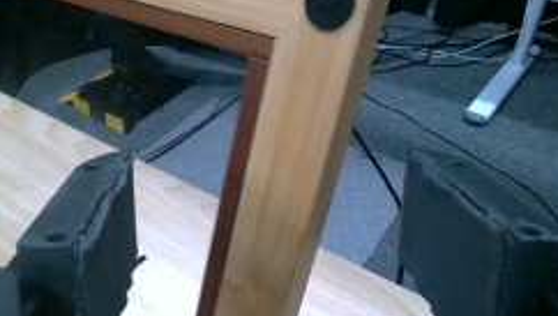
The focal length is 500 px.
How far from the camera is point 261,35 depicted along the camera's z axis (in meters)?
0.11

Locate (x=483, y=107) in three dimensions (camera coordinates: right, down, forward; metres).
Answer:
(0.605, -0.153, 1.567)

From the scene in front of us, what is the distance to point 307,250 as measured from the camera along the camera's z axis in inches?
4.78

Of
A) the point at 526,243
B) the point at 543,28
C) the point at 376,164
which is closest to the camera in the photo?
the point at 526,243

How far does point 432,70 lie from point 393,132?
38.7 cm

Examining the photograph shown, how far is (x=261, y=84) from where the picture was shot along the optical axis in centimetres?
11.3

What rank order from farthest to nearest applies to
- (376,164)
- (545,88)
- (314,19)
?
(545,88) > (376,164) > (314,19)

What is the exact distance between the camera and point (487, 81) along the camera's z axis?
172.1 centimetres

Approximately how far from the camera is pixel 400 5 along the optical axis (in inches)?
83.44

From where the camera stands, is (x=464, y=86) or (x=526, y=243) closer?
(x=526, y=243)

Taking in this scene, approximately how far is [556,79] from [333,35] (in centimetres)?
187.4

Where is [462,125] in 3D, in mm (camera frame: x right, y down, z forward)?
(541, -97, 1557)

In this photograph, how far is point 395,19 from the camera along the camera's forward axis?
2080 millimetres

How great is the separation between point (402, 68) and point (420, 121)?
303 millimetres

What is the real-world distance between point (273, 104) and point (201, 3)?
0.03m

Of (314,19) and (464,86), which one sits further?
(464,86)

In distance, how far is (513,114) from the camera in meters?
1.60

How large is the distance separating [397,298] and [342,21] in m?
0.30

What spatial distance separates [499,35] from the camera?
1887 mm

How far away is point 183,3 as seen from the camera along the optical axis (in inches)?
4.65

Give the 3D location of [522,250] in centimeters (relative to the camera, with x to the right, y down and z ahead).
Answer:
(3.3, 1.3, 7.2)

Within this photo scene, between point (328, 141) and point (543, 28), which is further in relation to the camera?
point (543, 28)

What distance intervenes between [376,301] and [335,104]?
28.3 cm
